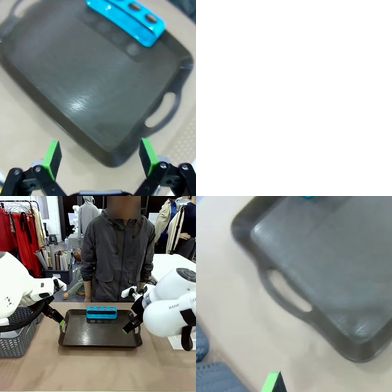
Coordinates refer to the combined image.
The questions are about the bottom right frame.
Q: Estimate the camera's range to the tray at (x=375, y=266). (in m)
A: 0.300 metres
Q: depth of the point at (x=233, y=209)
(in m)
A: 0.379 metres
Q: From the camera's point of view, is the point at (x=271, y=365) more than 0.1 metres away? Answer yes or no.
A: yes
